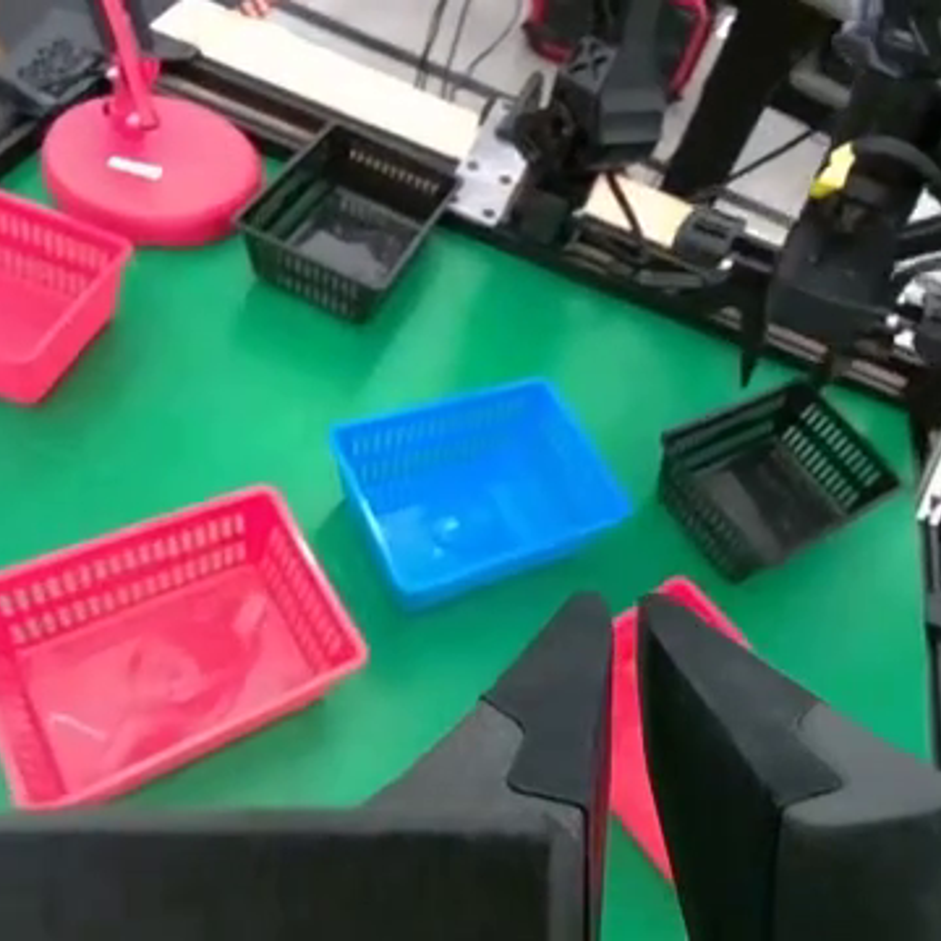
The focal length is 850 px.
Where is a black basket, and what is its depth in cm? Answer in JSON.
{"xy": [775, 471], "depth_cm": 64.2}
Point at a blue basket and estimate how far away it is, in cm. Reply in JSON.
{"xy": [482, 492], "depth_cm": 55.0}
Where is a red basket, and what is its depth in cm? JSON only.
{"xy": [163, 636], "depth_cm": 43.6}
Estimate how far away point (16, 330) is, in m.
0.513
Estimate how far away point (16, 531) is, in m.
0.449
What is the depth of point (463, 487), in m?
0.548
